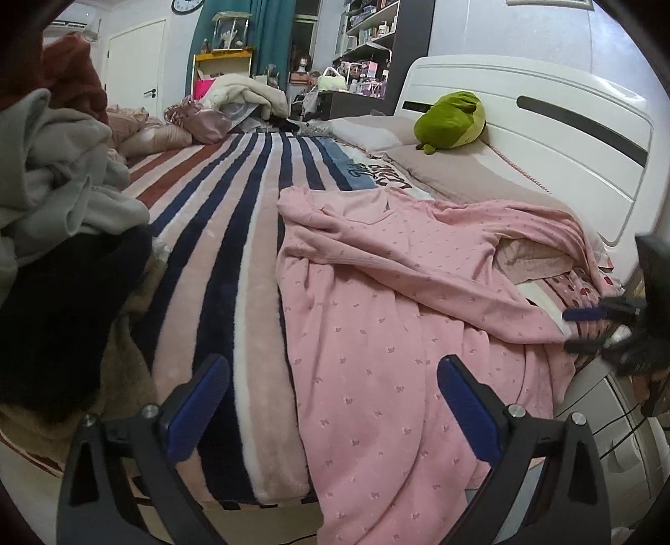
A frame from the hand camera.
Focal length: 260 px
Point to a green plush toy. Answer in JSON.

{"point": [452, 120]}

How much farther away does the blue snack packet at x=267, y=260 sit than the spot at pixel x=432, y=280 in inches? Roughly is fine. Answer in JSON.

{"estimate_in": null}

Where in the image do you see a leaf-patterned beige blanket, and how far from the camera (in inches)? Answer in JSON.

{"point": null, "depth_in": null}

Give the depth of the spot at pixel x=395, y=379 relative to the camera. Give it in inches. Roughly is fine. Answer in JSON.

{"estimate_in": 7}

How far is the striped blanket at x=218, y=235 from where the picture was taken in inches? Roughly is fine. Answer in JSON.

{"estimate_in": 12}

